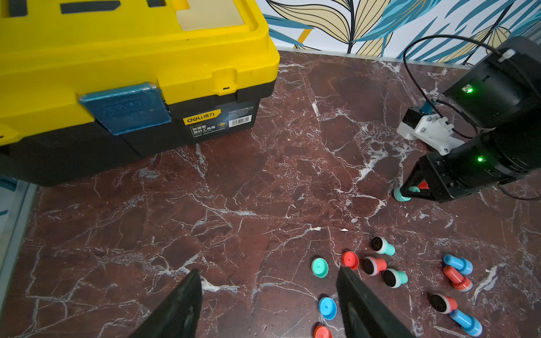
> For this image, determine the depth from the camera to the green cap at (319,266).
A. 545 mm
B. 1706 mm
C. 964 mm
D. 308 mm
D
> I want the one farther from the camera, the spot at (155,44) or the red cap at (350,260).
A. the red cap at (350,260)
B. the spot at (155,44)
A
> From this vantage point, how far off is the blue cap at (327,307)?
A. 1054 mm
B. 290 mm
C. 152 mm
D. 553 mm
B
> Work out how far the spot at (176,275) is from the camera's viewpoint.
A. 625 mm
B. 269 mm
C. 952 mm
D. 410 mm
B
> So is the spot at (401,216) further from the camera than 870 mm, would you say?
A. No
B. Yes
A
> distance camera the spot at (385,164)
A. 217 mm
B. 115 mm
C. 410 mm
C
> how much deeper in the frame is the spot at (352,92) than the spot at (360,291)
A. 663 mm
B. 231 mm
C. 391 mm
C
